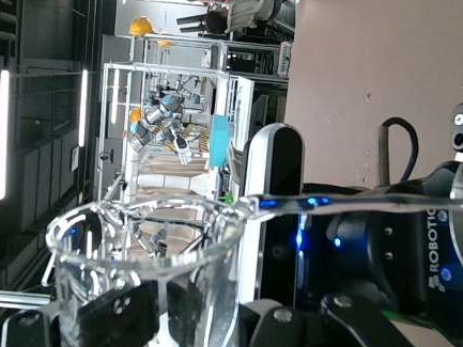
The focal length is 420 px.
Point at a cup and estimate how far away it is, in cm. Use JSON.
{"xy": [147, 277], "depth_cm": 9.6}
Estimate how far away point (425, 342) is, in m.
0.523
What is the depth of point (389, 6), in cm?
70.1
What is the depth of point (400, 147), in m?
0.627
